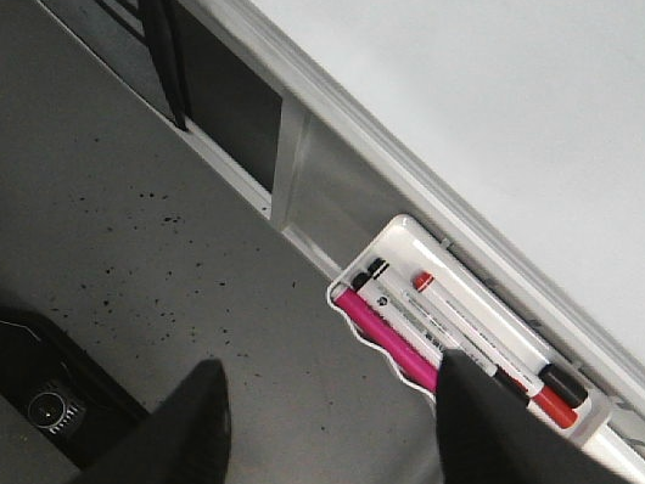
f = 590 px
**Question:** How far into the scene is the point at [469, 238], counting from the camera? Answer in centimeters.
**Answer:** 27.4

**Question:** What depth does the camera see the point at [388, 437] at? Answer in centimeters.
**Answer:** 102.9

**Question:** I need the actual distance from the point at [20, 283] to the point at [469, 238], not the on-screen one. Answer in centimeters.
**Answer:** 94.3

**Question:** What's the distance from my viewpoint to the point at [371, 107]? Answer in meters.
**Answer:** 0.273

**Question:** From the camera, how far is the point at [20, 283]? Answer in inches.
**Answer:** 40.1

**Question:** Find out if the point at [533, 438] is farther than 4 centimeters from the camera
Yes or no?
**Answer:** yes

